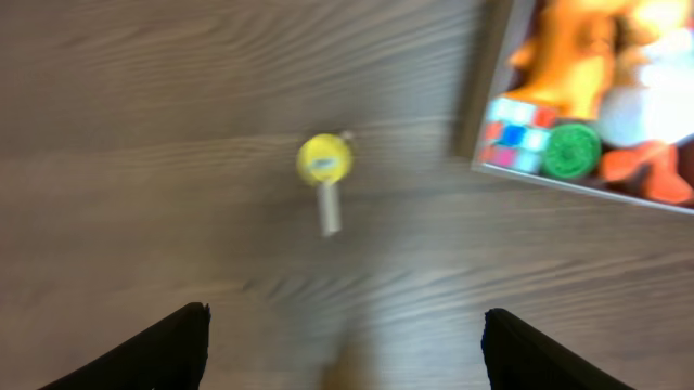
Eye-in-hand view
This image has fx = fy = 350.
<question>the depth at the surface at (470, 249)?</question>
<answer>37.8 centimetres</answer>
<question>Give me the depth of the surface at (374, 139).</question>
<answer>36.3 centimetres</answer>
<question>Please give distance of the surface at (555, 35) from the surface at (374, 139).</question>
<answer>17.8 centimetres</answer>
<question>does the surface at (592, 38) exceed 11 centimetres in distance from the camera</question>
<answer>yep</answer>
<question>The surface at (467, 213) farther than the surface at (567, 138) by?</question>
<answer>5.2 centimetres</answer>
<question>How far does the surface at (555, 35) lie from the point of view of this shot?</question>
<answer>28.6 centimetres</answer>
